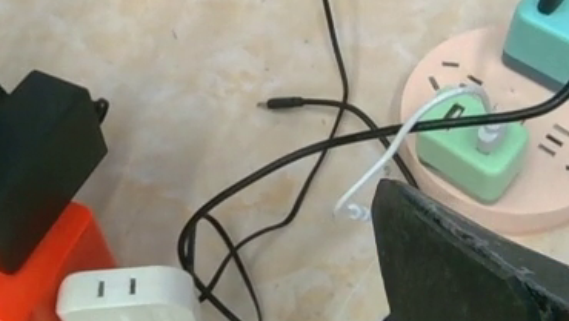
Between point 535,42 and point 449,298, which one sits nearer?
point 449,298

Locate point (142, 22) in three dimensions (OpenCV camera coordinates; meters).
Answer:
(-0.093, -0.090, 0.421)

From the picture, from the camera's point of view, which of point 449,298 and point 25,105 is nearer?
point 449,298

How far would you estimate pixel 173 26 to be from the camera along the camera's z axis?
416 millimetres

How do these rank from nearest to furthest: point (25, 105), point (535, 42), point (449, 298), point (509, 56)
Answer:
point (449, 298), point (25, 105), point (535, 42), point (509, 56)

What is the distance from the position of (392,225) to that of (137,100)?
0.927ft

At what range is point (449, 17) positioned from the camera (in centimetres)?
39.2

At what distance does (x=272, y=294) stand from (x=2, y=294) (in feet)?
0.445

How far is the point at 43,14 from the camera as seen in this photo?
1.427 feet

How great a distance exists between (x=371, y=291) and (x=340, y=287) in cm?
1.5

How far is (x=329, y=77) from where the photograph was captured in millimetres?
387

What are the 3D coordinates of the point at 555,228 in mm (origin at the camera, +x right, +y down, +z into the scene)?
(127, 31, 339)

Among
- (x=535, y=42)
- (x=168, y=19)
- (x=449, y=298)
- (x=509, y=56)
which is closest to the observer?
(x=449, y=298)

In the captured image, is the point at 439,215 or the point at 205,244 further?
the point at 205,244

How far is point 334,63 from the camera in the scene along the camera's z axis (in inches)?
15.36

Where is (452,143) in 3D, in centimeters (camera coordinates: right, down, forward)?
(6.8, -0.8, 28.6)

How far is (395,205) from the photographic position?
140 mm

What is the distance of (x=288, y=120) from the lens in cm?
37.9

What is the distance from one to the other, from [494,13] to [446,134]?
13.4 cm

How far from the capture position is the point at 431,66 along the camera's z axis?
34.8cm

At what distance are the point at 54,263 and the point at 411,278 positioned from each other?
18.1 cm

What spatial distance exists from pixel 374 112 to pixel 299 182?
0.187 feet

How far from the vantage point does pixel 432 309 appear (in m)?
0.120
